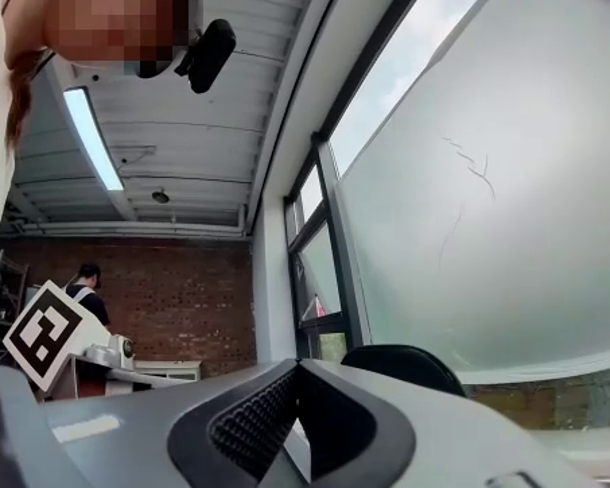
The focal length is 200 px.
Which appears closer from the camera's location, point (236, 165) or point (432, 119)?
point (432, 119)

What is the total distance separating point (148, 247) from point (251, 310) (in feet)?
5.836

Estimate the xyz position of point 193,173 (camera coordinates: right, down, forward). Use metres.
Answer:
(-1.284, -0.836, 2.144)

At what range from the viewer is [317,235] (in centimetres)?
178.9

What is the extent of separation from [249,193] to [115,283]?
2.277 m

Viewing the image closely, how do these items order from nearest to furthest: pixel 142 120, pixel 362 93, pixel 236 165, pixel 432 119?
pixel 432 119 < pixel 362 93 < pixel 142 120 < pixel 236 165

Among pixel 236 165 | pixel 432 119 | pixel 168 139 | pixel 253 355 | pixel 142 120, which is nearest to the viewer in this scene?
pixel 432 119

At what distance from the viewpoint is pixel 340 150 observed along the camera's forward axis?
144.5 cm

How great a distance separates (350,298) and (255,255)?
6.250ft

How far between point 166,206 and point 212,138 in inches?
54.79

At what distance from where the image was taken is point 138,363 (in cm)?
170.0

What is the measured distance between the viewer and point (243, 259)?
3.023m

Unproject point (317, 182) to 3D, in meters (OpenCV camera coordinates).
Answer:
(0.112, -0.571, 1.867)

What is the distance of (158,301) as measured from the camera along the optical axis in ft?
7.623

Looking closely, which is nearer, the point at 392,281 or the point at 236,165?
the point at 392,281

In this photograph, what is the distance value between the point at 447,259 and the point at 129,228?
328.5cm

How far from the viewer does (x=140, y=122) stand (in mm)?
1413

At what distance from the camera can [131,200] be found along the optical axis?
2.249m

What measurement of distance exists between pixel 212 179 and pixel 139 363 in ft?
7.714

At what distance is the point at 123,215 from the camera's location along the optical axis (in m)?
2.274

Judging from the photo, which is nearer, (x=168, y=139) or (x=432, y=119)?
(x=432, y=119)

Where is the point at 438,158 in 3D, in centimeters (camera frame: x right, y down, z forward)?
(51.2, -33.8, 68.6)

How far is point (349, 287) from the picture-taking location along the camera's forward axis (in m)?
1.090
